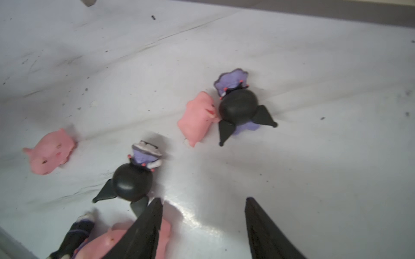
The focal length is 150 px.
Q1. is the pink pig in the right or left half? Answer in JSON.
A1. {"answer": "left"}

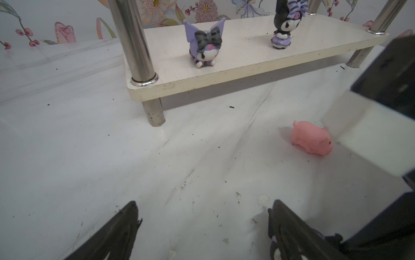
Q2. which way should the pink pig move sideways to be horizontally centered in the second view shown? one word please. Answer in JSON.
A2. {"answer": "left"}

